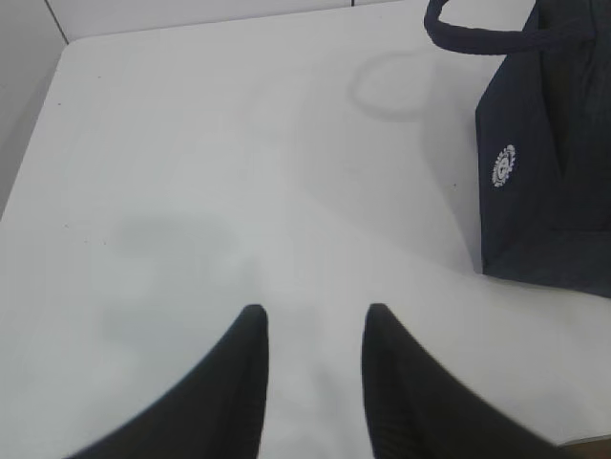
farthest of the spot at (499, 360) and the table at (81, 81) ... table at (81, 81)
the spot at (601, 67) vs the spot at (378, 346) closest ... spot at (378, 346)
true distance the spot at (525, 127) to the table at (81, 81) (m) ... 0.514
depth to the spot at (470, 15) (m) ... 0.630
